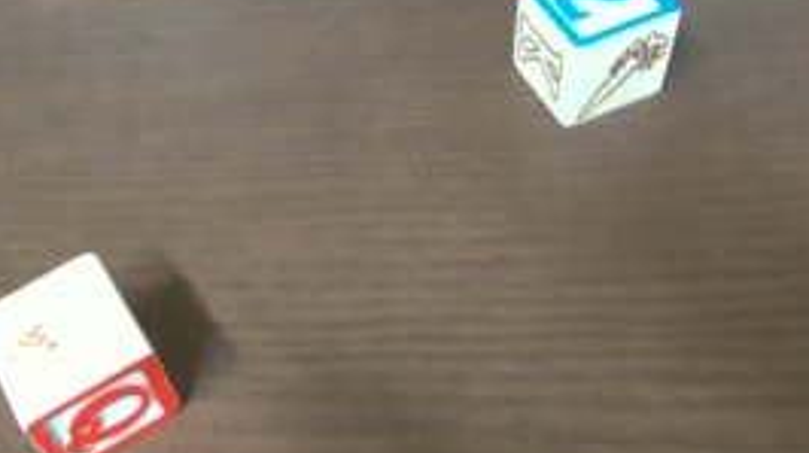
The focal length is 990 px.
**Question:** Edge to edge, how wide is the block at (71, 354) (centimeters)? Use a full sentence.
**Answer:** The block at (71, 354) has a width of 3.0 cm.

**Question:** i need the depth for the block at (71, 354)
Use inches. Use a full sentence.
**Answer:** In camera coordinates, the block at (71, 354) has a depth of 8.1 in.

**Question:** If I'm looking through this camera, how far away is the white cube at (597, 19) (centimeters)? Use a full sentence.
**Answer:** Measured from the camera, the white cube at (597, 19) is 23.8 cm away.

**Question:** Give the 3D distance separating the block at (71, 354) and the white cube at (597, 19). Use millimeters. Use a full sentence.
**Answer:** The vector from the block at (71, 354) to the white cube at (597, 19) has a length of 145 mm.

